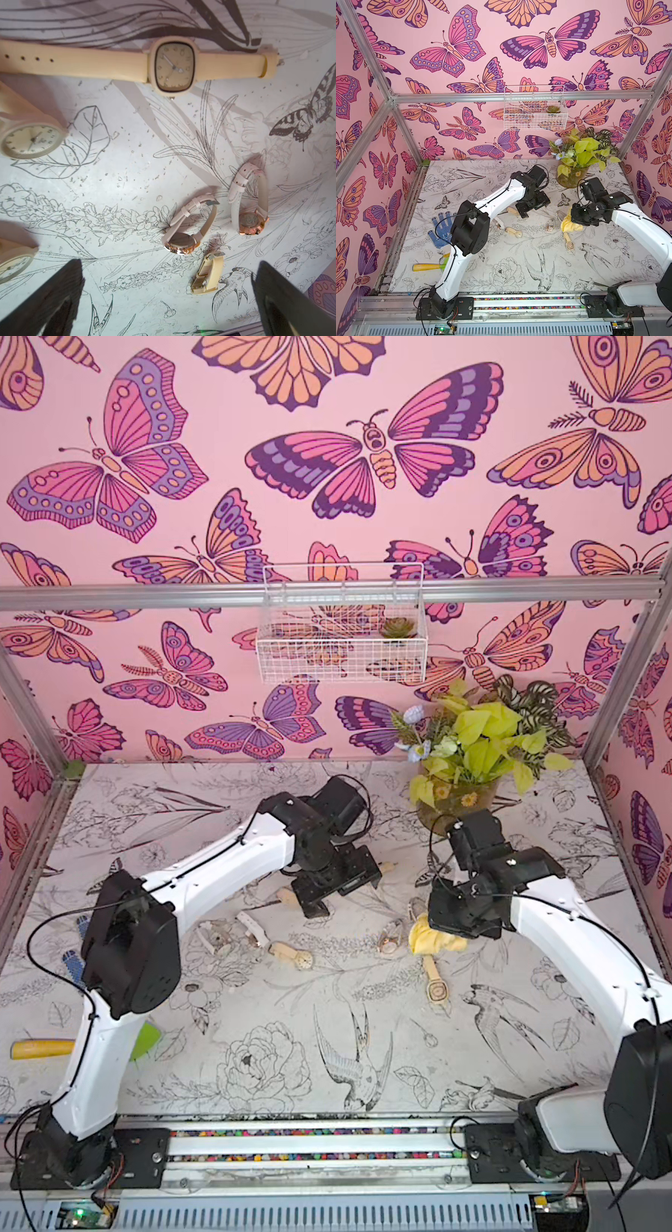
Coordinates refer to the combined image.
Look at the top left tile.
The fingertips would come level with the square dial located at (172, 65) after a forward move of 7.7cm.
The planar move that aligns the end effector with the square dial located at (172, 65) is 0.2cm to the right and 8.6cm up.
